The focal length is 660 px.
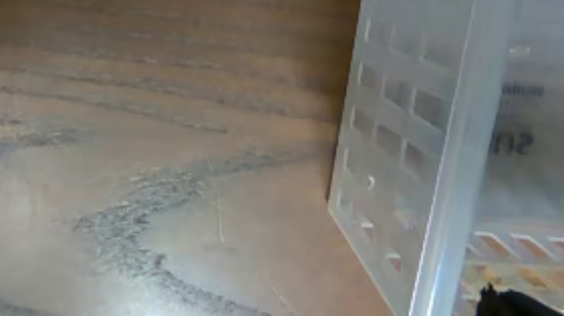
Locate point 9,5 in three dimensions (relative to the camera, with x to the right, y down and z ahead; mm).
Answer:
(-81, -45, 181)

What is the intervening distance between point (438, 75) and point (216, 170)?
0.09 metres

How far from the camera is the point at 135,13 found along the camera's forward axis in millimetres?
193

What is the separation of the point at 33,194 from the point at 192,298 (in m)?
0.07

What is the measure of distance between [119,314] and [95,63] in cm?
8.6

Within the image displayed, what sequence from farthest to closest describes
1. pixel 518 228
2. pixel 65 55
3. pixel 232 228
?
pixel 518 228 > pixel 232 228 > pixel 65 55

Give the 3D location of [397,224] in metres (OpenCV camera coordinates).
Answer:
(0.027, 0.015, 0.166)

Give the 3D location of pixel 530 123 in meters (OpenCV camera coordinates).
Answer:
(0.082, -0.012, 0.239)

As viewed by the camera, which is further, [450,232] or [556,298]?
[556,298]

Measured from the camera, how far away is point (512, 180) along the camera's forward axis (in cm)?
24.3

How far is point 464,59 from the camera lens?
0.13 metres

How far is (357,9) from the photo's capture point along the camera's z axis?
21.2cm

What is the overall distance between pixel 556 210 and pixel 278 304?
0.338 feet

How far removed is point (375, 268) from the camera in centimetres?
18.2

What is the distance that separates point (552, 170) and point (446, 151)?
0.405ft

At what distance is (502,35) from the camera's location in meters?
0.13

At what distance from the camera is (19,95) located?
0.624 feet

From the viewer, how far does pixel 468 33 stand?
0.430 feet

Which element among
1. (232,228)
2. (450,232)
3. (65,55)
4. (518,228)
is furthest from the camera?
(518,228)

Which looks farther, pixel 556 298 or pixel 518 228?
pixel 518 228

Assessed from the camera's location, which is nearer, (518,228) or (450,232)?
(450,232)

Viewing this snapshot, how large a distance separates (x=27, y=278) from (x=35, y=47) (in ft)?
0.25

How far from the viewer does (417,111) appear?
158 millimetres
